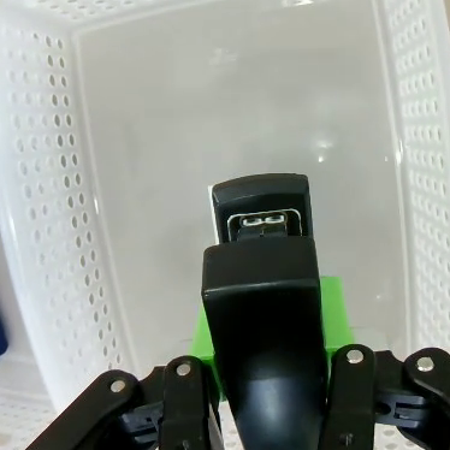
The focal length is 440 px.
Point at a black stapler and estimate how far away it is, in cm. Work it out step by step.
Pixel: (261, 290)
Edges: (208, 323), (321, 312)
Size in pixels = sqrt((321 - 208)^2 + (323 - 312)^2) = 114 px
Real size: about 2.6 cm
Depth = focal length * real size / size in pixels = 440 * 2.6 / 114 = 10.0 cm
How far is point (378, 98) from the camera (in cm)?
23.2
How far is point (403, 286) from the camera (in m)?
0.244
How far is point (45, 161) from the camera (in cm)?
22.5
